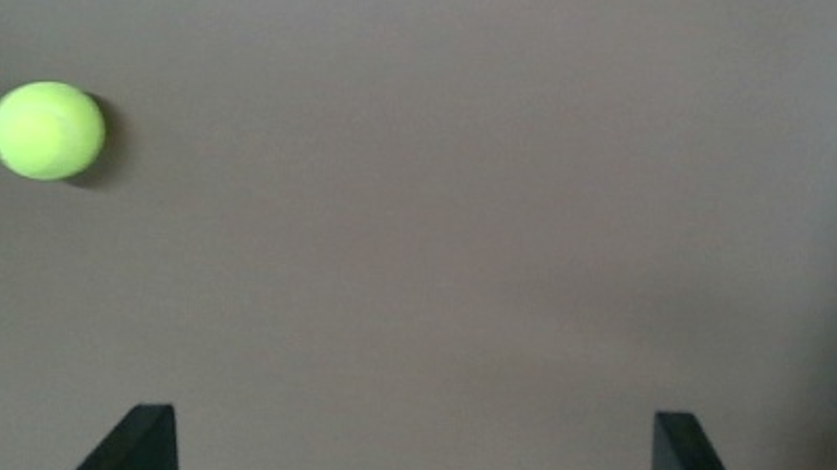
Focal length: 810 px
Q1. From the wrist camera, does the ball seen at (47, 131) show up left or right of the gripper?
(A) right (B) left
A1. (B)

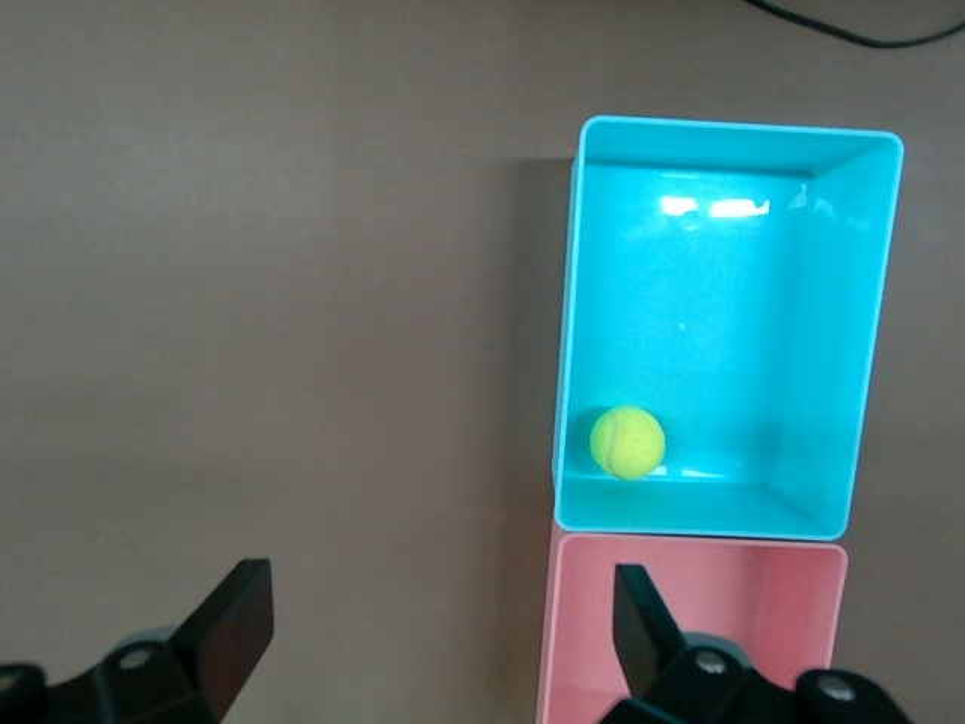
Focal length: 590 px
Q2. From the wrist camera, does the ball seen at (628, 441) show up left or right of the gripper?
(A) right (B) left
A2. (A)

